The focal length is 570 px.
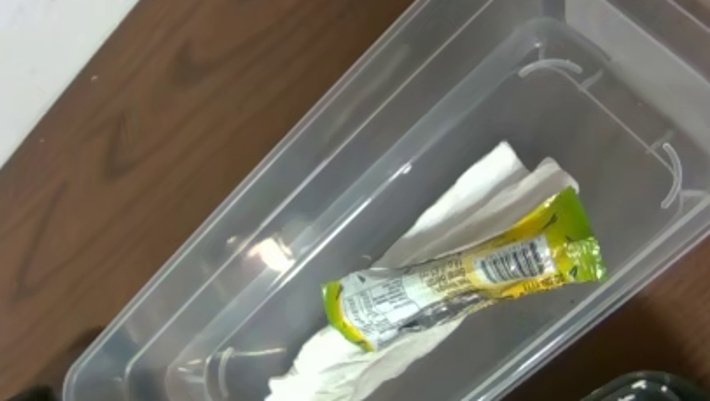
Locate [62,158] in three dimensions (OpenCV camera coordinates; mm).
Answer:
(-233, -33, 445)

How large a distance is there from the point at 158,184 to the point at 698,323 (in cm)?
33.7

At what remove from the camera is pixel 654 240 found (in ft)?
0.88

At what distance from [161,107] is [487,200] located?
0.25 meters

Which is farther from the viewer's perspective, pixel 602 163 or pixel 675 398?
pixel 602 163

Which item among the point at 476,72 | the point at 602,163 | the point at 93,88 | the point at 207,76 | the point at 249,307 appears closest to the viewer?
the point at 602,163

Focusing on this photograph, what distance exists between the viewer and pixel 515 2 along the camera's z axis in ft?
1.01

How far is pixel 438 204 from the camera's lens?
307mm

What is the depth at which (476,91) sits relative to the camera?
12.70 inches

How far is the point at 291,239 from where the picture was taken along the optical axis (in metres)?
0.35

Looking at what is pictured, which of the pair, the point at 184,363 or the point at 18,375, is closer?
the point at 184,363

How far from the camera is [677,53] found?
27.8 centimetres

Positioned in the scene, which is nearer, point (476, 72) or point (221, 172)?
point (476, 72)

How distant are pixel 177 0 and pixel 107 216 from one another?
0.547ft

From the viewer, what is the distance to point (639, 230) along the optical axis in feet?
0.91

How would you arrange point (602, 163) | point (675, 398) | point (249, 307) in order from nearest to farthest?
point (675, 398)
point (602, 163)
point (249, 307)

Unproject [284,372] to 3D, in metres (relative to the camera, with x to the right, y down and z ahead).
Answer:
(-0.044, 0.106, 0.344)

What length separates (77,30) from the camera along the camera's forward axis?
0.42 m

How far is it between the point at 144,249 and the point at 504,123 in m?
0.26

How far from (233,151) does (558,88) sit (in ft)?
0.67

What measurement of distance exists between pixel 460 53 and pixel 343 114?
0.07m

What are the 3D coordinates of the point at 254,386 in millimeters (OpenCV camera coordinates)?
(-64, 117, 350)

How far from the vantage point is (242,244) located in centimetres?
33.3
